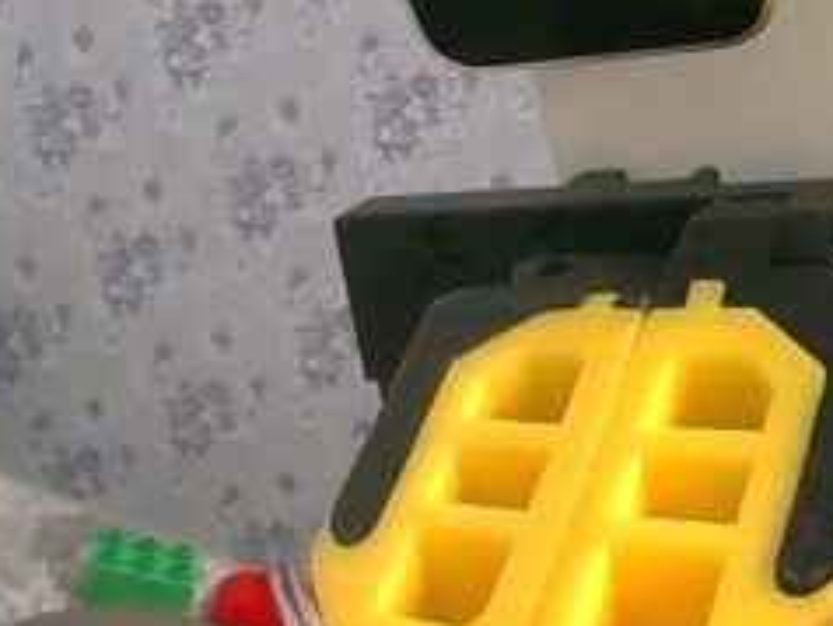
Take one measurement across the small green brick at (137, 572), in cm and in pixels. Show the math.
Real size ≈ 4.7 cm
Edge pixels: (94, 564), (197, 584)
Size in pixels = √((197 − 94)² + (584 − 564)²) = 105 px
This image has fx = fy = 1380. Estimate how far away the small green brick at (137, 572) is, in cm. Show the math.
Distance from the camera = focal length × real size / size in pixels = 1380 × 4.7 / 105 = 61.8 cm
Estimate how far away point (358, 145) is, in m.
0.702
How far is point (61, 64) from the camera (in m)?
0.723
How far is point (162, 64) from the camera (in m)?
0.712
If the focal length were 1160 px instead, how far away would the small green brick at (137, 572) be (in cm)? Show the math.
Distance from the camera = focal length × real size / size in pixels = 1160 × 4.7 / 105 = 51.9 cm
